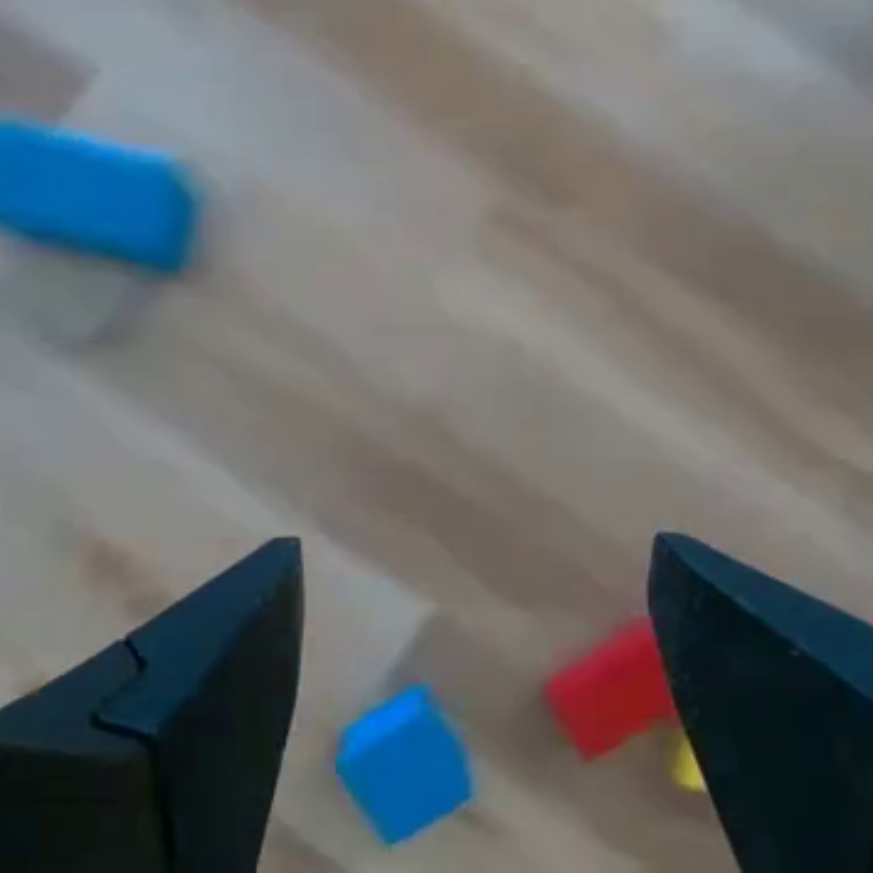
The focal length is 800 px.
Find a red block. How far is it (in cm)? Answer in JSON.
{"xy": [610, 689], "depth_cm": 25.0}
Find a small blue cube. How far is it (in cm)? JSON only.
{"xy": [400, 763], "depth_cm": 23.4}
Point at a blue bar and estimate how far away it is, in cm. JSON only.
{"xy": [80, 193], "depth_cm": 24.0}
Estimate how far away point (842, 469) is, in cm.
26.9
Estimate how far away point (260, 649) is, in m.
0.083
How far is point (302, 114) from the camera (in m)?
0.272
